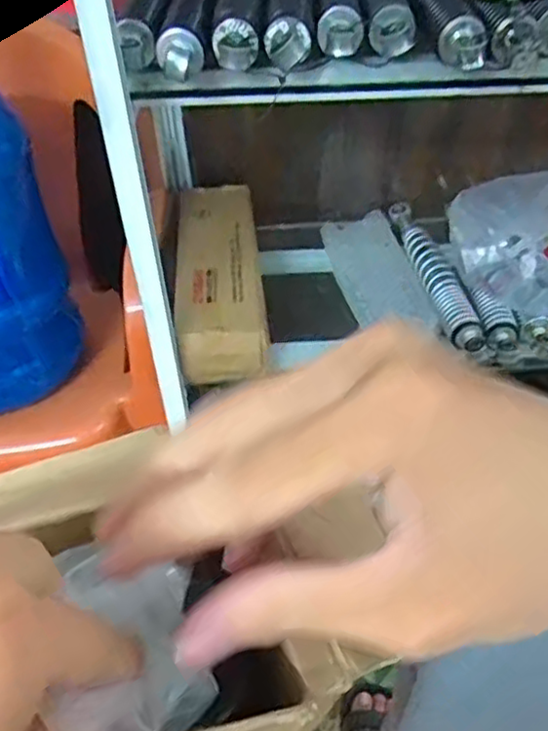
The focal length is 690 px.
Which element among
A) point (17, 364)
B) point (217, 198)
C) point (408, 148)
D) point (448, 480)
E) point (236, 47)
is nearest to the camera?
point (448, 480)

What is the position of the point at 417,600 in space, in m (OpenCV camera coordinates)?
(0.034, 0.056, 0.161)

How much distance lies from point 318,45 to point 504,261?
383mm

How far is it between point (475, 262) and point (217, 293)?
0.334 metres

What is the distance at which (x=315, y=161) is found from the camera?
1.079 metres

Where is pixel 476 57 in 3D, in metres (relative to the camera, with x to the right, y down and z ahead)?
(0.173, -0.263, 0.598)

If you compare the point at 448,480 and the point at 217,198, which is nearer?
the point at 448,480

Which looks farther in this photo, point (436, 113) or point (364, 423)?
point (436, 113)

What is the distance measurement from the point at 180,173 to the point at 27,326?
12.00 inches

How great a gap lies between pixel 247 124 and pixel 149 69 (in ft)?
1.391

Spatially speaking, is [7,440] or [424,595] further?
[7,440]

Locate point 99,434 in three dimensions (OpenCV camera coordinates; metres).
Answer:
(-0.223, 0.089, 0.893)

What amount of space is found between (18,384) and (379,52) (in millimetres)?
556

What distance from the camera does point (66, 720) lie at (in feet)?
0.523

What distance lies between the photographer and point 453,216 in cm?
88.3

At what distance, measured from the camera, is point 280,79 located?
630 mm

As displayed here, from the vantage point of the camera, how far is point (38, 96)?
0.926 meters

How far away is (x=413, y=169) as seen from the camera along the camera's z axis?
43.27 inches

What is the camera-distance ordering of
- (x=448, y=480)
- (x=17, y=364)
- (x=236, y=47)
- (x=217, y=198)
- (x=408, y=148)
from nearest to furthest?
1. (x=448, y=480)
2. (x=236, y=47)
3. (x=17, y=364)
4. (x=217, y=198)
5. (x=408, y=148)

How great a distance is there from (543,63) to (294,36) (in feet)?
0.758

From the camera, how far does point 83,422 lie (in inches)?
35.17

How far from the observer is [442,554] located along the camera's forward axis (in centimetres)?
16.0

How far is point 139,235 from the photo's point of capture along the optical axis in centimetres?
67.3
